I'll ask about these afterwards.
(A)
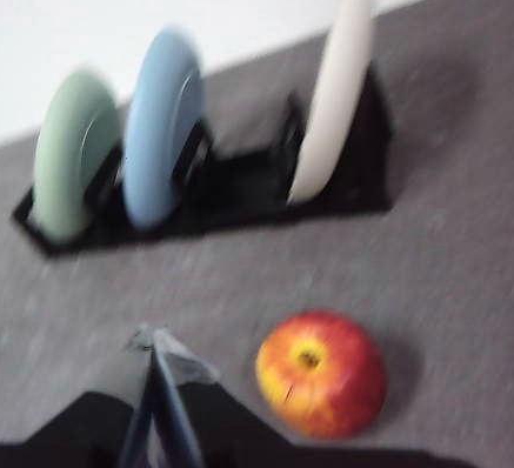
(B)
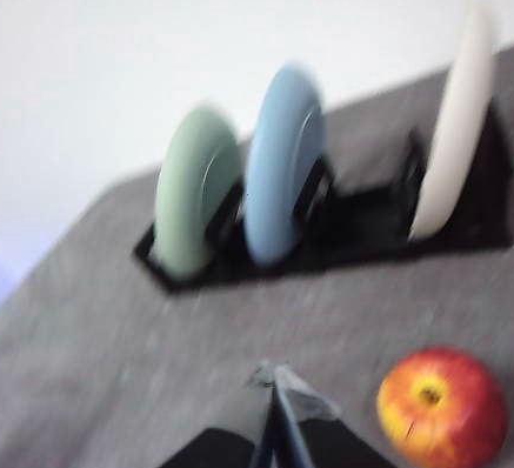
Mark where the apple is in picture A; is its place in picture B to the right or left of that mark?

Right.

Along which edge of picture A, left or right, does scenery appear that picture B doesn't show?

Right.

